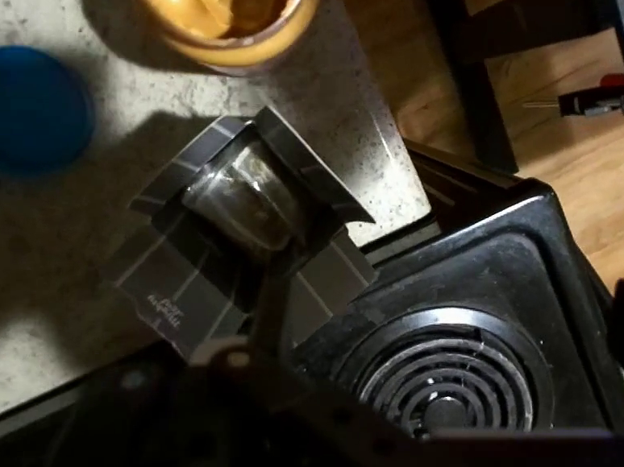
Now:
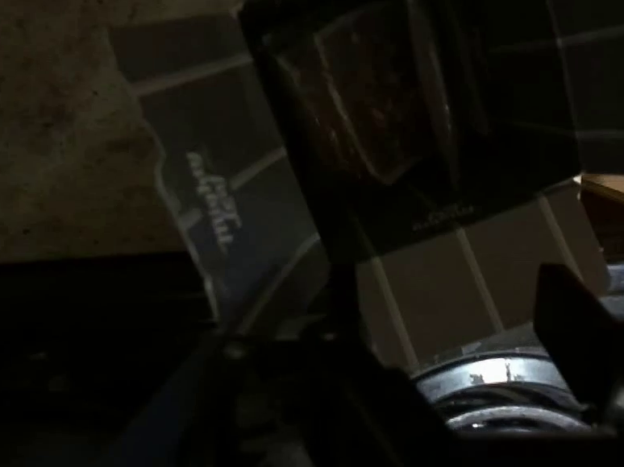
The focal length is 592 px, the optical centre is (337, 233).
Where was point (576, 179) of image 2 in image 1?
[345, 225]
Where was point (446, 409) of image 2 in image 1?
[381, 360]
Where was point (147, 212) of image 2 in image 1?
hidden
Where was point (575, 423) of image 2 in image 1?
[463, 341]
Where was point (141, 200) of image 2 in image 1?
hidden
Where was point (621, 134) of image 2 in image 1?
[342, 206]
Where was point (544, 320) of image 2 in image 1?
on the gripper
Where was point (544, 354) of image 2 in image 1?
[427, 306]
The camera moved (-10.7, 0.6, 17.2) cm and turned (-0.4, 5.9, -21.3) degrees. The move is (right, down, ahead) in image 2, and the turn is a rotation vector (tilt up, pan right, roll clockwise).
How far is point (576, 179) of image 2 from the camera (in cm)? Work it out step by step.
Match in image 1: (345, 225)
Lens distortion: small
Without the rotation = (345, 225) rotated by (0.4, -5.9, 21.3) degrees = (288, 213)
Disparity in x = 288 − 576 = -288 px
Pixels from centre = 288 − 337 = -49 px
Depth = (focal length × move right − pixels from centre × move ahead) / disparity = (592 × (-10.7) − (-49) × 17.2) / (-288) = (-6334.4 − (-842.8)) / (-288) = -5491.6 / (-288) = 19.1 cm
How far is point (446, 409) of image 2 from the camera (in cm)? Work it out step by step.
Match in image 1: (381, 360)
Lens distortion: small
Without the rotation = (381, 360) rotated by (0.4, -5.9, 21.3) degrees = (273, 352)
Disparity in x = 273 − 446 = -173 px
Pixels from centre = 273 − 337 = -64 px
Depth = (focal length × move right − pixels from centre × move ahead) / disparity = (592 × (-10.7) − (-64) × 17.2) / (-173) = (-6334.4 − (-1100.8)) / (-173) = -5233.6 / (-173) = 30.3 cm
